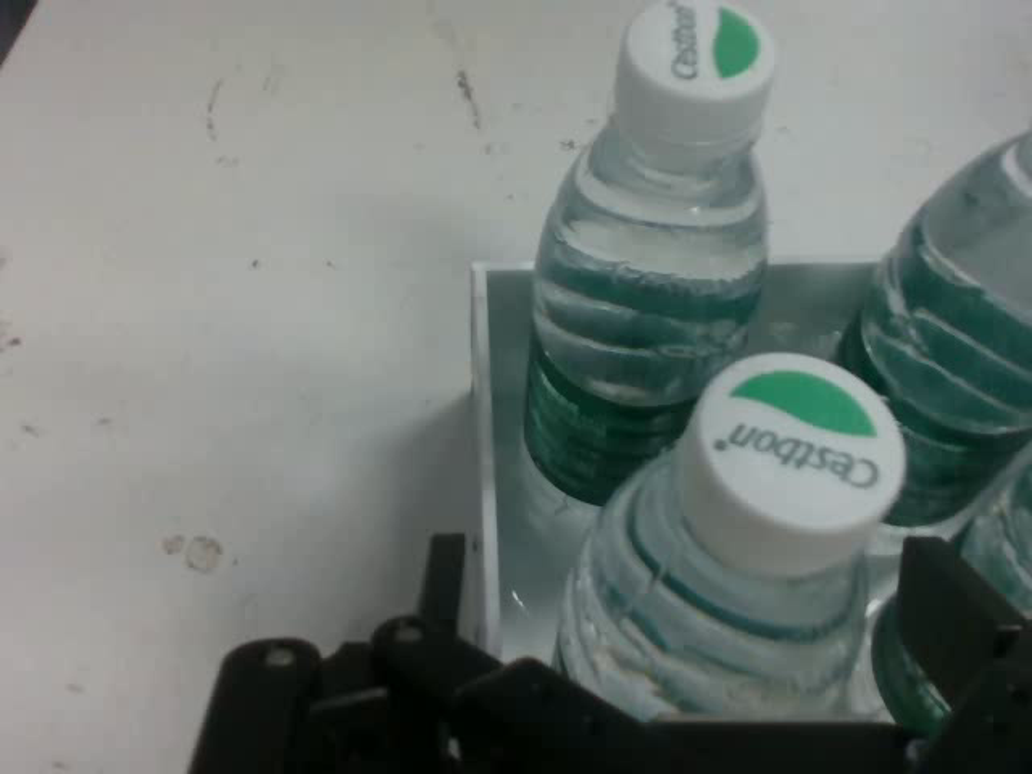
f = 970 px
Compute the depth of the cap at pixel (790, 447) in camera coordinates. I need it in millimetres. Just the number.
156
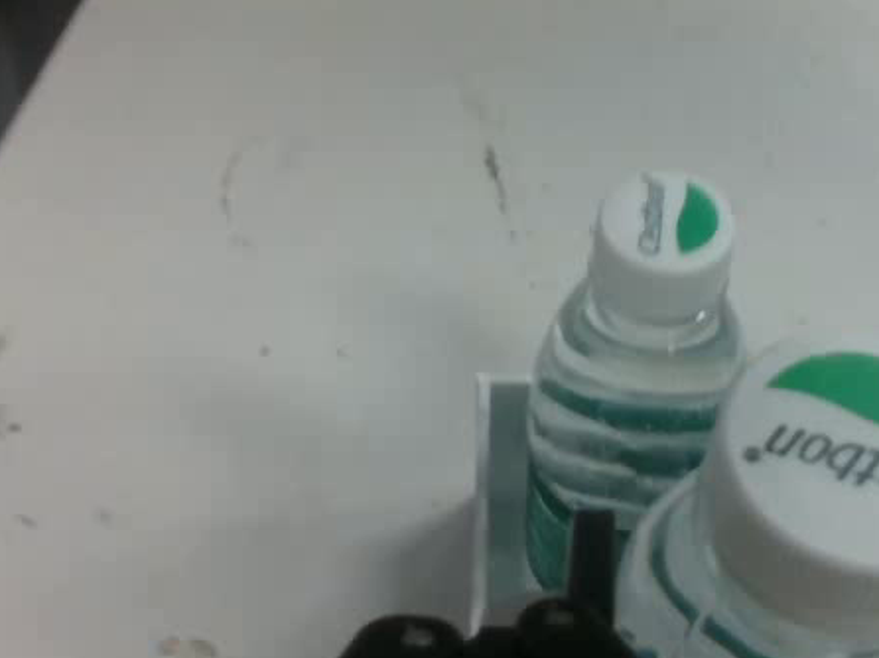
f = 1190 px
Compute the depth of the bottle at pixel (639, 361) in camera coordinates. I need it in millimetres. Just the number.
296
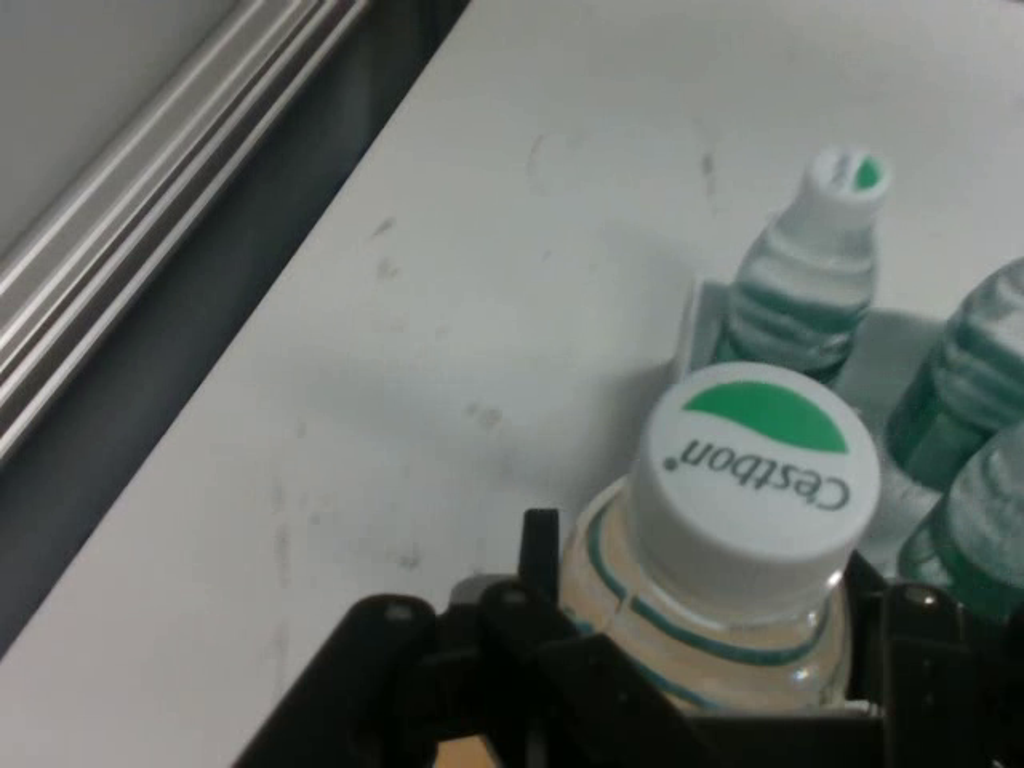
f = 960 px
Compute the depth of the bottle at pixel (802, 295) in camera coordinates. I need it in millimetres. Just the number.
414
